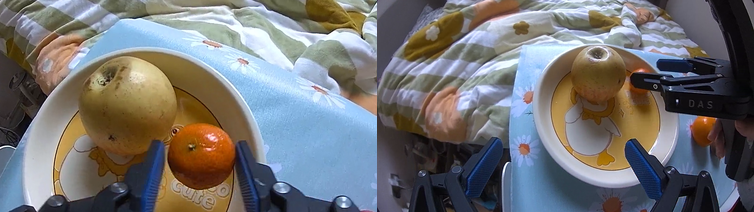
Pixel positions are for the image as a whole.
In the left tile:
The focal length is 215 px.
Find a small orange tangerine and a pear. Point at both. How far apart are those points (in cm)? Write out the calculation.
Small orange tangerine: pixel (201, 156), depth ≈ 9.4 cm
Pear: pixel (127, 104), depth ≈ 12.3 cm
Offset across the image ≈ 4.8 cm
Depth offset = 12.3 - 9.4 = 2.9 cm
Straight-line distance = sqrt(offset across the image^2 + depth offset^2) = sqrt(4.8^2 + 2.9^2) = 5.6 cm
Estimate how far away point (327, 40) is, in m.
0.344
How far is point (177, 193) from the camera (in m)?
0.147
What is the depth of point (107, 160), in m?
0.164
